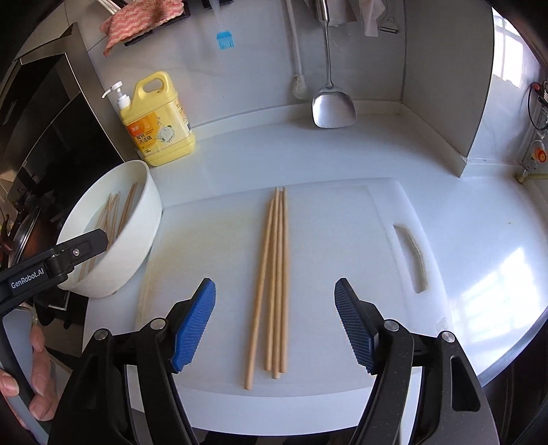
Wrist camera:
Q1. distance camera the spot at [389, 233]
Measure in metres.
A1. ~0.237m

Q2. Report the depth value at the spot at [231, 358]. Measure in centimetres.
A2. ~18.6cm

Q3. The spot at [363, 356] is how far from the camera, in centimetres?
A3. ~6.8cm

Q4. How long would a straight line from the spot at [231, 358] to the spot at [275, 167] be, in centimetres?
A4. ~29.9cm

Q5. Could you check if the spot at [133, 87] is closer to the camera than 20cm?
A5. no

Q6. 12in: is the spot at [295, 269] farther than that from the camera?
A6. no

